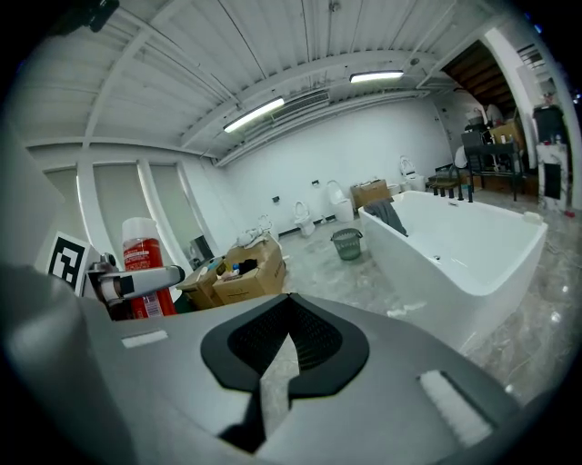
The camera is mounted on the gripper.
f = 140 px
(1) What depth does the camera see the point at (x=289, y=196) at?
1. 3.9 feet 2. 11.5 feet 3. 2.3 feet 4. 6.7 feet
Solution: 2.
(2) Check if the point at (x=320, y=226) is closer to camera than the point at (x=198, y=266).
1. No 2. Yes
Solution: 1.
(3) Out of the point at (x=201, y=255) and the point at (x=266, y=208), which one is the farther away?
1. the point at (x=266, y=208) 2. the point at (x=201, y=255)
Solution: 1.
(4) Distance of the point at (x=356, y=121) from the lens?
1. 4.7 feet 2. 8.9 feet
Solution: 2.
